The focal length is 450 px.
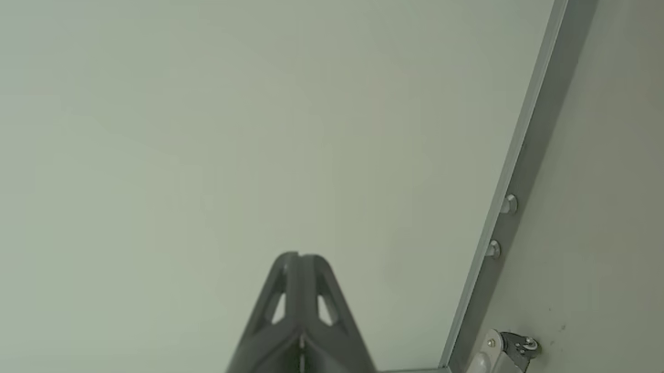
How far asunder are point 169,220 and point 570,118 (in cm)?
63.2

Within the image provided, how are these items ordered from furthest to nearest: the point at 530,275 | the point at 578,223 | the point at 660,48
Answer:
the point at 530,275 > the point at 578,223 > the point at 660,48

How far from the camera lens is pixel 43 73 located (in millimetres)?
558

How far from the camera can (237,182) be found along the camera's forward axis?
68.3 centimetres

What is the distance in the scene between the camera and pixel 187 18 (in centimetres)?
57.1

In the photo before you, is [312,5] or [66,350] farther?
[66,350]

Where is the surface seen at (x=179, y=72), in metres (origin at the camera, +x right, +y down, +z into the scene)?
(-0.204, -0.153, 0.596)

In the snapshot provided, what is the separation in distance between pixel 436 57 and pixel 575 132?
0.793 feet

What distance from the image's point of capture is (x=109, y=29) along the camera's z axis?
0.556m

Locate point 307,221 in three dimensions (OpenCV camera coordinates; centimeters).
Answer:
(-4.0, 5.8, 73.6)

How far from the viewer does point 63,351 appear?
2.531 ft

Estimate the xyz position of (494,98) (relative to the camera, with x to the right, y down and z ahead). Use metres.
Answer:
(0.236, -0.127, 0.692)

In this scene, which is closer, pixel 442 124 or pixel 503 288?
pixel 442 124

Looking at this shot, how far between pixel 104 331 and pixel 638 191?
855 millimetres

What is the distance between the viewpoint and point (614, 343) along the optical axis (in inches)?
24.20

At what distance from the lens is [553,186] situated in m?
0.747

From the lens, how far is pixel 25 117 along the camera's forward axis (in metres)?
0.573

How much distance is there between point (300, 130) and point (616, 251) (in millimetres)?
456

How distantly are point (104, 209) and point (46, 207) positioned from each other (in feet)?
0.280

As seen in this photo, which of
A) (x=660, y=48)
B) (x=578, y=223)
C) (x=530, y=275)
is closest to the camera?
(x=660, y=48)

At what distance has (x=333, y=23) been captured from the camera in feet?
1.985

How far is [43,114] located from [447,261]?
690 millimetres
